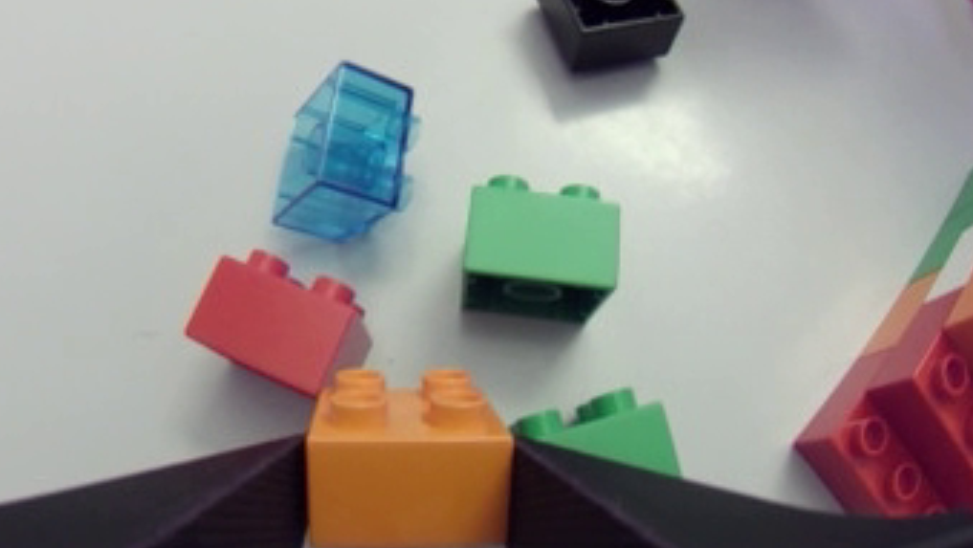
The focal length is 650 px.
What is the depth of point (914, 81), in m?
0.168
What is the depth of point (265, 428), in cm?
15.2
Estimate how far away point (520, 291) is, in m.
0.144
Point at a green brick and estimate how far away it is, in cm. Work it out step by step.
Pixel: (541, 242)
Edge pixels: (465, 239), (619, 258)
Size in the image = sqrt((619 - 465)^2 + (258 - 239)^2) = 155 px
Actual size: about 3.1 cm
Distance = focal length * actual size / size in the image = 650 * 3.1 / 155 = 13.0 cm
